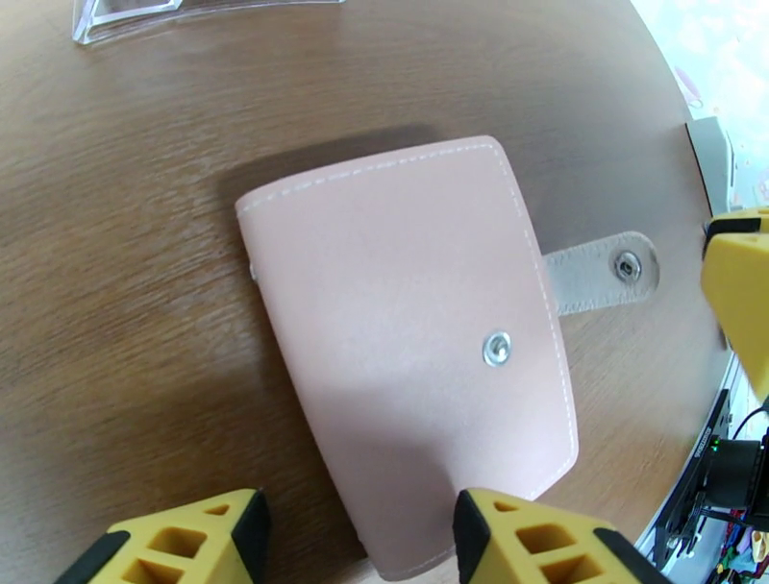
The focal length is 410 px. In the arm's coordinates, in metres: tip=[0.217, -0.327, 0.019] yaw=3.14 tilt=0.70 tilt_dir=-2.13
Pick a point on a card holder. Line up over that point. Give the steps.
Card holder: at (412, 346)
Where the gripper would land: (378, 501)
Gap right in the image: about 0.004 m
Gap up in the image: about 0.038 m
Image right, in the arm's axes = (cos(yaw), sin(yaw)) = (cos(3.14), sin(3.14)) = (-1.000, 0.002)
Image up, in the arm's axes = (-sin(yaw), cos(yaw)) = (-0.002, -1.000)
Move = gap right * image right + gap up * image up = 0.004 * (-1.000, 0.002) + 0.038 * (-0.002, -1.000) = (-0.004, -0.038) m
New position = tip + move = (0.217, -0.327) + (-0.004, -0.038) = (0.213, -0.365) m
Distance to move = sqrt((-0.004)^2 + (-0.038)^2) = 0.038 m
Already lined up (within 0.02 m)? 0.038 >= 0.02, so no
